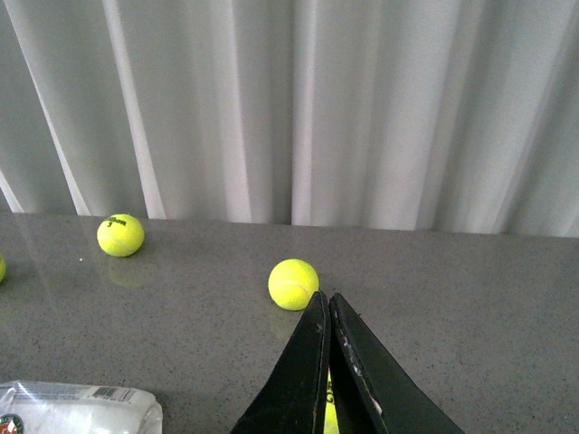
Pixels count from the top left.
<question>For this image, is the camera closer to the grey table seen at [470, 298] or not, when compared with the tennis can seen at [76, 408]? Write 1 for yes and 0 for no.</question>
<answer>0</answer>
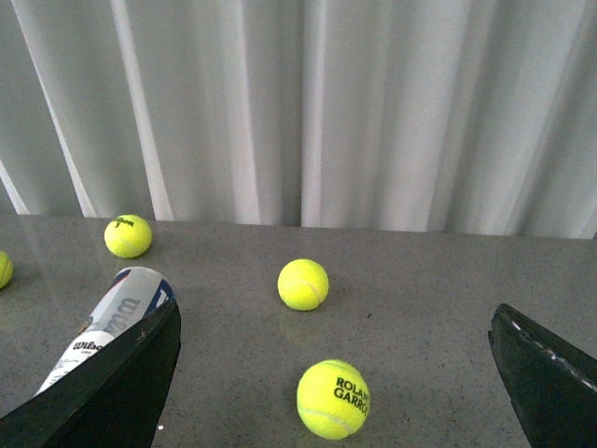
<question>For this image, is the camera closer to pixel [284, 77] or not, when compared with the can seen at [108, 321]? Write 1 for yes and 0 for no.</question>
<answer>0</answer>
